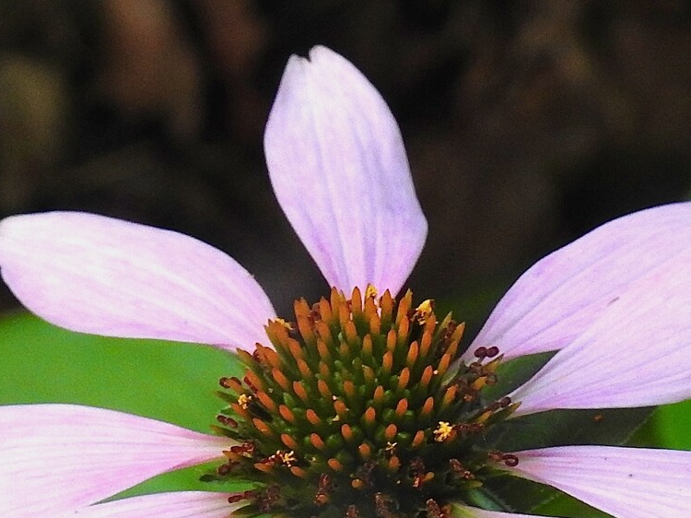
sensor-to-flower disc floret distance: 6.0 inches
